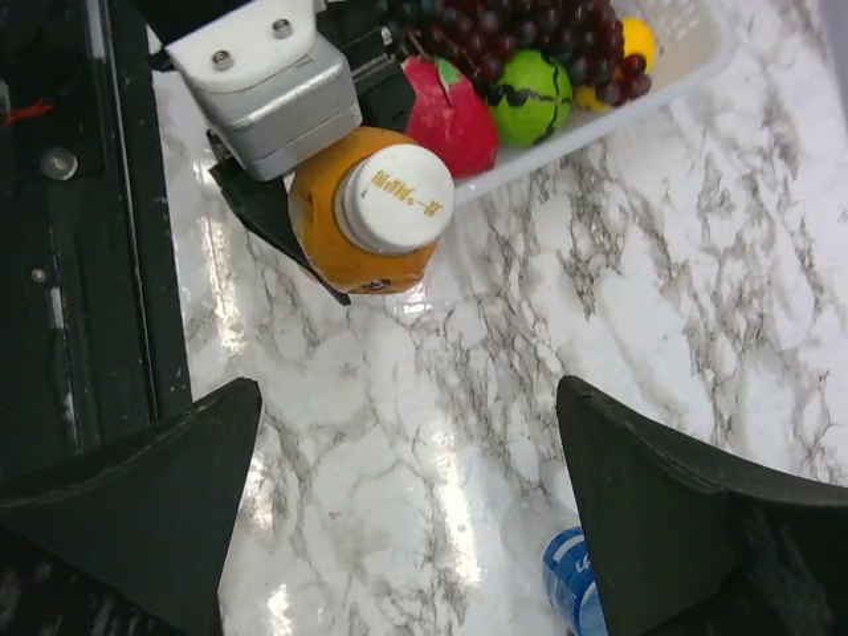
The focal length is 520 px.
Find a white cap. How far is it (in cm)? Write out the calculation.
Pixel: (395, 202)
Edges: (372, 155), (418, 247)
Span in pixels = √((418 − 372)² + (247 − 155)²) = 103 px
True span ≈ 2.8 cm
Depth = focal length × true span ÷ span in pixels = 520 × 2.8 ÷ 103 = 14.1 cm
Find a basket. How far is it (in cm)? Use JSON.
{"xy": [693, 29], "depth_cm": 44.9}
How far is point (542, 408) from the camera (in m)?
0.495
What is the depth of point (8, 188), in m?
0.455
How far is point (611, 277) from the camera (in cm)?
51.3
